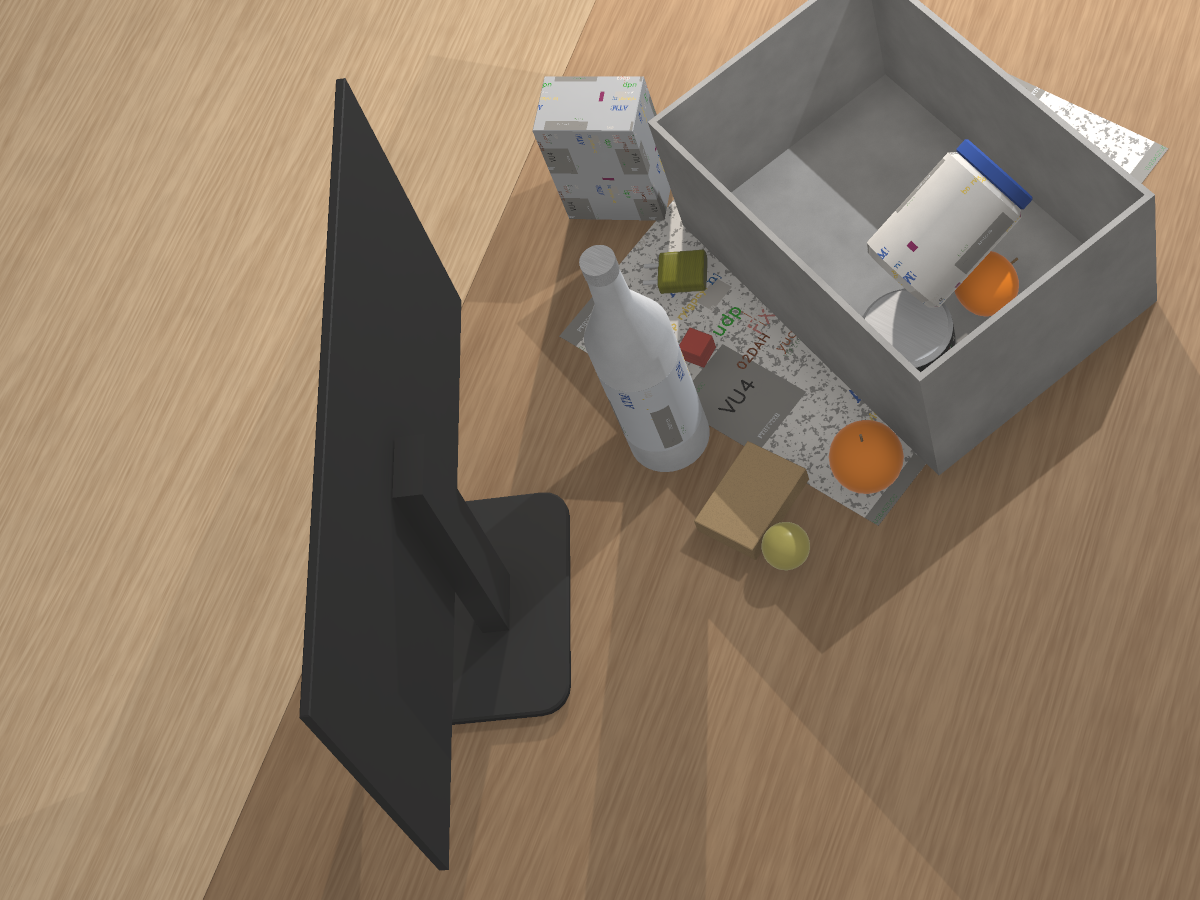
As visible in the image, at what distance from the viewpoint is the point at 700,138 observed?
2105 mm

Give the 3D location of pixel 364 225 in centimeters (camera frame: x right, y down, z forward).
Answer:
(-19.0, -18.1, 180.8)

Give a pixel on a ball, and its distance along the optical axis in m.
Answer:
(785, 546), 1.959 m

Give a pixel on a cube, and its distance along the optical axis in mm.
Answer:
[697,347], 2094 mm

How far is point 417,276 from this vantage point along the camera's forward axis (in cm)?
195.0

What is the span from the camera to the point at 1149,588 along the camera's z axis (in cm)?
190.8

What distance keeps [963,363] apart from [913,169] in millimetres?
340

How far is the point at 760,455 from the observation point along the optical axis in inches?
79.82

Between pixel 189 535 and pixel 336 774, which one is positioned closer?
pixel 336 774

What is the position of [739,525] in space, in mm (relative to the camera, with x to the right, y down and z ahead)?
(124, 67, 1999)

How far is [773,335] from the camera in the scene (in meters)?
2.111

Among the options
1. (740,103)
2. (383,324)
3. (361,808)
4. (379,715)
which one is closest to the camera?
(379,715)

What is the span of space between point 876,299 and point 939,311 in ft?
0.265

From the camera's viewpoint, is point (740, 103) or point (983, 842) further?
point (740, 103)

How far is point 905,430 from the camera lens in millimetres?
1997

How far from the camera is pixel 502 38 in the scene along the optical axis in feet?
11.158

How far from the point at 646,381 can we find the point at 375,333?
25.5cm

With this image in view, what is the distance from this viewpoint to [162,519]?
3.125m

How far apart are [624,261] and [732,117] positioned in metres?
0.181
